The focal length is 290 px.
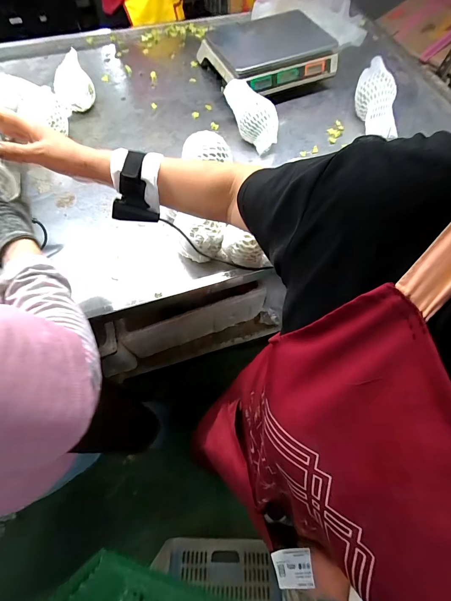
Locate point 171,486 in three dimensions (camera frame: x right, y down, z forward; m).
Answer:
(-0.225, 0.777, 1.211)

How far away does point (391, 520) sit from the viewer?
18.9 centimetres

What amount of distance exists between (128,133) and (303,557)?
38.53 inches

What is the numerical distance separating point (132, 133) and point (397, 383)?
0.886 metres

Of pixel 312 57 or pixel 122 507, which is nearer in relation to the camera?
pixel 312 57

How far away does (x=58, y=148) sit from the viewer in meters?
0.364

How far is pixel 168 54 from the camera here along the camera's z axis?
0.968 metres

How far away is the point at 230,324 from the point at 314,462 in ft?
2.977

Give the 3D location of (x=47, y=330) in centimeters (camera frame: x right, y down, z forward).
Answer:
(-17.5, 2.9, 28.6)

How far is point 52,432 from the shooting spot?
23.8cm

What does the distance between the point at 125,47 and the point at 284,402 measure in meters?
1.254

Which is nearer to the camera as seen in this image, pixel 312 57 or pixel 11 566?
pixel 312 57

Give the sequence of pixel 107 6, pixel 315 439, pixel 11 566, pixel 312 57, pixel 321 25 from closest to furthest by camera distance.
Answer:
pixel 315 439
pixel 312 57
pixel 321 25
pixel 107 6
pixel 11 566

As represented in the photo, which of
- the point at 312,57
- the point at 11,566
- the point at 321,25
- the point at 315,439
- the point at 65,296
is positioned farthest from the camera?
the point at 11,566

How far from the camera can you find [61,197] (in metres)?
0.709

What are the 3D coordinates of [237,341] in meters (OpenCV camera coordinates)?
(0.048, 0.165, 1.159)

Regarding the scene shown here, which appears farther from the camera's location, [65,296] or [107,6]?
[107,6]

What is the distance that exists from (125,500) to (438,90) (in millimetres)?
1752

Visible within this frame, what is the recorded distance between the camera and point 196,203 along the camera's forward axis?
0.404 meters

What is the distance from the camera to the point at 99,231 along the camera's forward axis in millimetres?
677

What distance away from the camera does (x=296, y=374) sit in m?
0.244

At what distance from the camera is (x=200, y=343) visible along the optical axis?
3.718 ft

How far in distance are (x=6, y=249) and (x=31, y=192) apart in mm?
450
